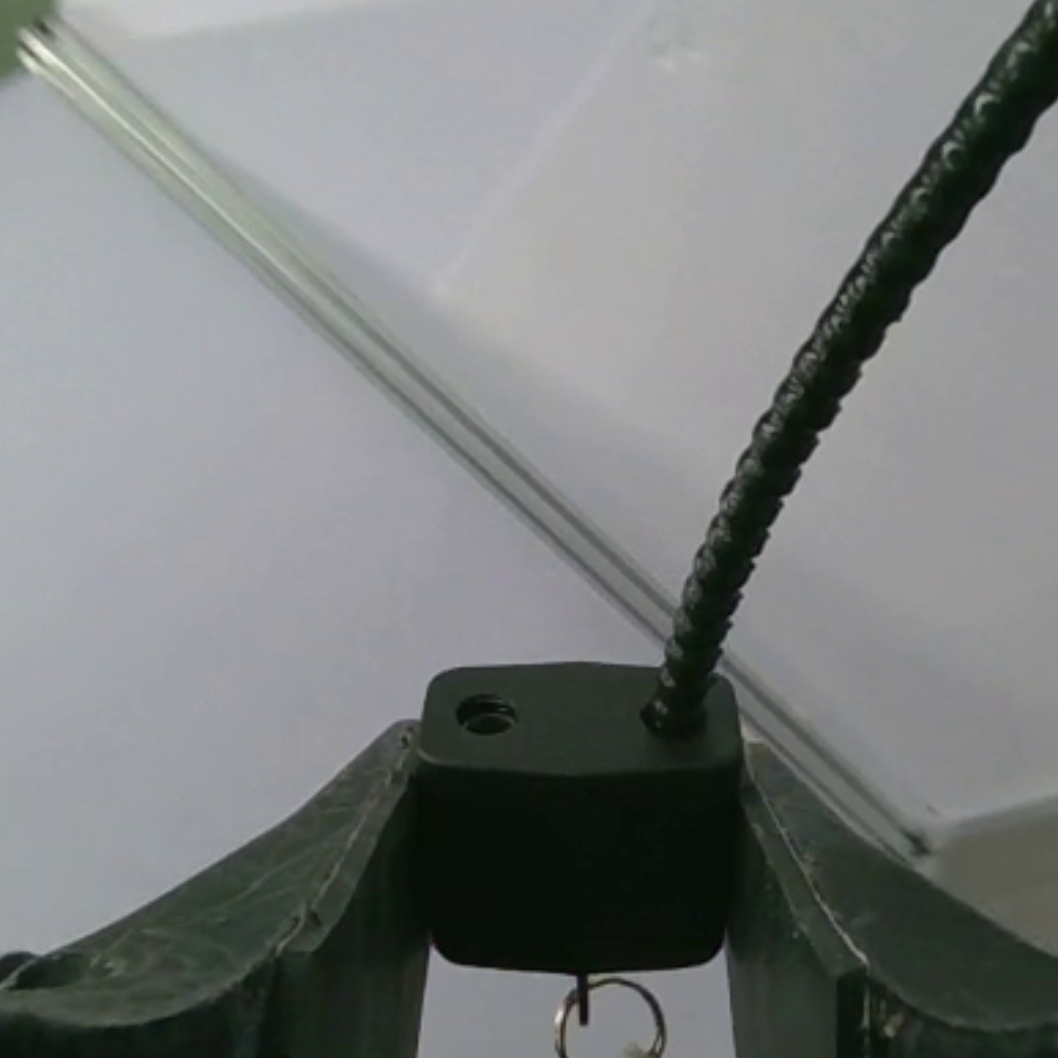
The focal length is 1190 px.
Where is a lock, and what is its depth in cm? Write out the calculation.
Position in the image: (578, 807)
Edge pixels: (578, 662), (578, 974)
Apparent size = 974 − 662 = 312 px
Real size ≈ 3.5 cm
Depth = focal length × real size ÷ apparent size = 1190 × 3.5 ÷ 312 = 13.3 cm
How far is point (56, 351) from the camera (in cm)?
80.3
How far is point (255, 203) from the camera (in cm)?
89.0
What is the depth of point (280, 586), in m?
0.83
